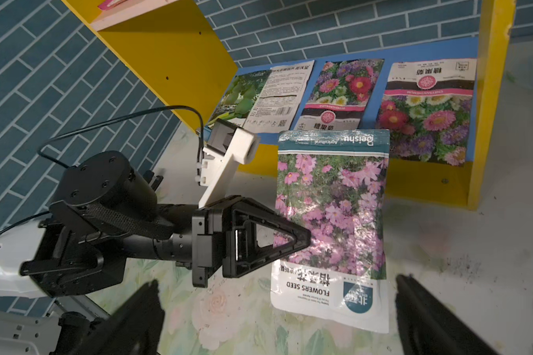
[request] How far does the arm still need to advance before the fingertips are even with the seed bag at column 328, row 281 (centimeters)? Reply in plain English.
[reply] The axial distance from the jaws to the seed bag at column 328, row 281 is 10.8 centimeters.
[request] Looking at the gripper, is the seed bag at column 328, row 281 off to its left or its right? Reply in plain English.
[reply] Compared with the jaws, the seed bag at column 328, row 281 is off to the right.
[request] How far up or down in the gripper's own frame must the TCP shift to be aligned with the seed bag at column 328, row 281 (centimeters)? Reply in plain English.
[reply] The gripper's vertical error to the seed bag at column 328, row 281, expressed in its own frame, is 14.0 centimeters down.
